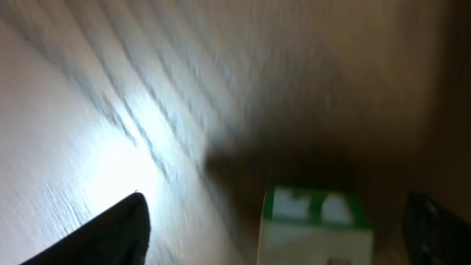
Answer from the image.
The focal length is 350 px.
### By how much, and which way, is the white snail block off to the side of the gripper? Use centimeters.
Right: 1.2 centimetres.

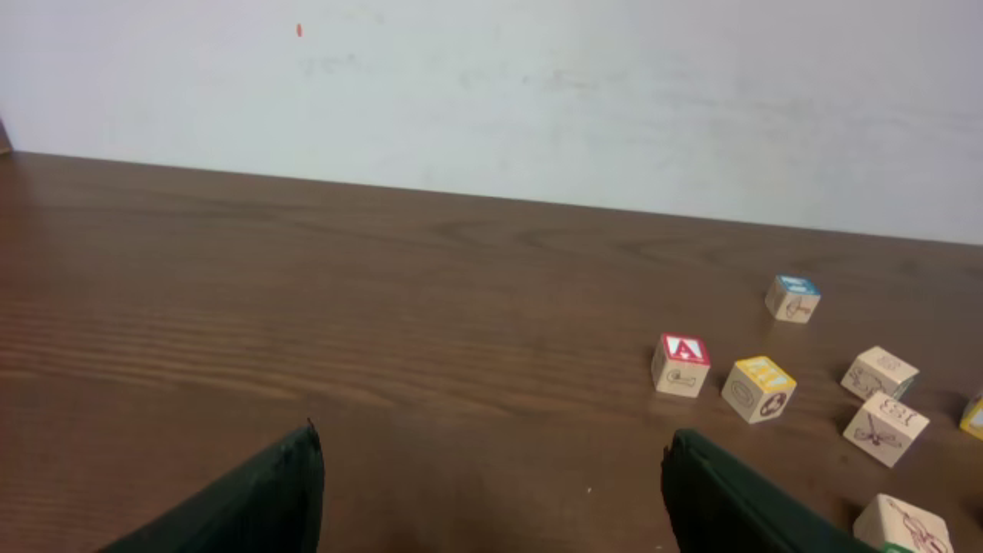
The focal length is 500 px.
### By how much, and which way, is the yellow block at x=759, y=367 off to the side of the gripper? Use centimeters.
Right: 18.1 centimetres.

